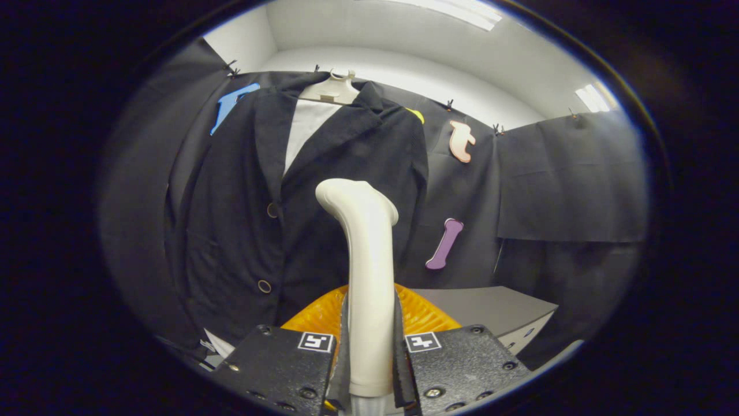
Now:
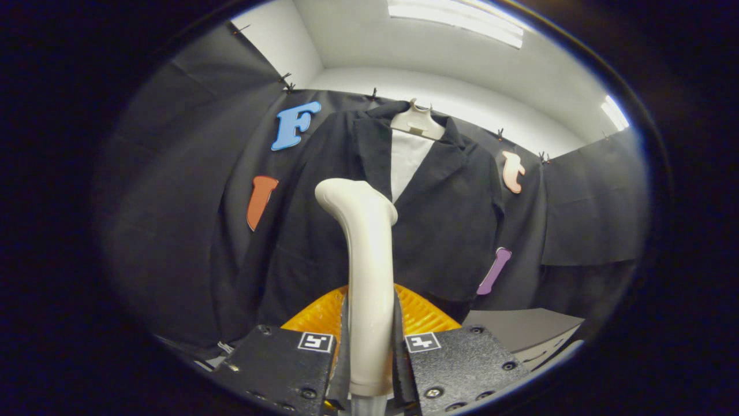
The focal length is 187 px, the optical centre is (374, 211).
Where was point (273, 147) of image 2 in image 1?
[212, 132]
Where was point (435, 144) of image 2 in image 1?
[342, 108]
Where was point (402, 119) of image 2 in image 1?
[314, 89]
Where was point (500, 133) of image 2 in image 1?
[449, 104]
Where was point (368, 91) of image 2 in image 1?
[310, 68]
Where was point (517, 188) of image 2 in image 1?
[466, 158]
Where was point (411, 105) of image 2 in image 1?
[329, 74]
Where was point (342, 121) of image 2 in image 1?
[252, 98]
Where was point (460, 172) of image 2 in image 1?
[367, 135]
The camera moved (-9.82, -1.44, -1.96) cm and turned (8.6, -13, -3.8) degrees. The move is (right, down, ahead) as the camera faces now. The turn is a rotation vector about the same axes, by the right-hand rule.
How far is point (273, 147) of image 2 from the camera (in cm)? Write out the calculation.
Same point in image 1: (212, 132)
Lens distortion: too large to triangulate
Estimated depth ≈ 76.6 cm
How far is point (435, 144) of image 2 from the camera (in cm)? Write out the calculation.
Same point in image 1: (342, 108)
Lens distortion: too large to triangulate
Estimated depth ≈ 32.7 cm
